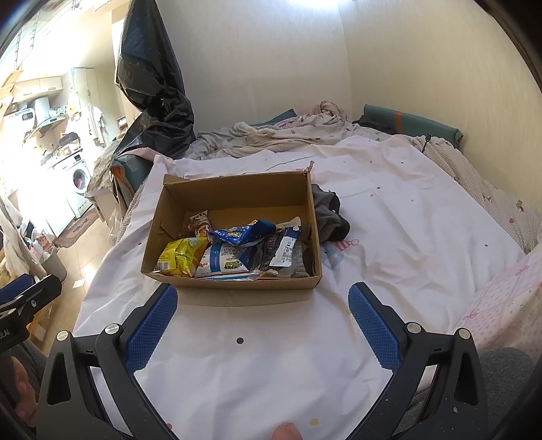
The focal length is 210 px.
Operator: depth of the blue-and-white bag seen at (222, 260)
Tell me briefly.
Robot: Maybe 31.8 centimetres.
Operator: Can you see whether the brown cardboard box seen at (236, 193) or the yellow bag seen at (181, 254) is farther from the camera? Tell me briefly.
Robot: Probably the brown cardboard box.
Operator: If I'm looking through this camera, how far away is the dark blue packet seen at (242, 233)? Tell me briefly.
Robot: About 30.6 centimetres.
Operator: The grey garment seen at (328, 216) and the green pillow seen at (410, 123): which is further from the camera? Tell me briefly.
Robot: The green pillow, by depth.
